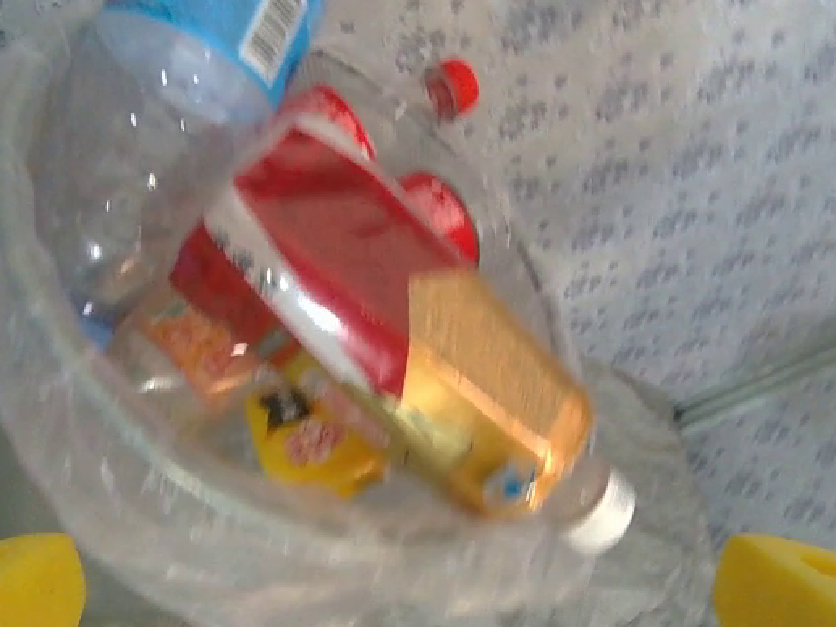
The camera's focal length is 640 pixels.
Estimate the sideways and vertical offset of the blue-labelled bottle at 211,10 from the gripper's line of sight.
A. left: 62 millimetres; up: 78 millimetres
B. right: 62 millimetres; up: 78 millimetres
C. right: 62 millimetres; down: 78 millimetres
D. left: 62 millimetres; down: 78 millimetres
A.
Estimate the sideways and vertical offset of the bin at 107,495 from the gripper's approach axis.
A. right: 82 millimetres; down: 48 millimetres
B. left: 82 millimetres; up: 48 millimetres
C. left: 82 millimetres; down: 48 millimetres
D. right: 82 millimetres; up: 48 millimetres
C.
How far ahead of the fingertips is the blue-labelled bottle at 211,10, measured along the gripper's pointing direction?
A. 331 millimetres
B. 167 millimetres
B.
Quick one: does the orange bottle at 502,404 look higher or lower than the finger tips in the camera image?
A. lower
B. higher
B.
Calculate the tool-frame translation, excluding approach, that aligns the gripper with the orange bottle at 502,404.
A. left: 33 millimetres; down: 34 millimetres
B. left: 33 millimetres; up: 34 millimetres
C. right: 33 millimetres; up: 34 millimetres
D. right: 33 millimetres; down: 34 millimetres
D.
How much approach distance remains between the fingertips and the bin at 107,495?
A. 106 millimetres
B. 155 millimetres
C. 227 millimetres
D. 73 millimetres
D.
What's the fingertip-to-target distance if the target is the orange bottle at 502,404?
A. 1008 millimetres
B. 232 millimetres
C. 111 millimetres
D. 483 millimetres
C.
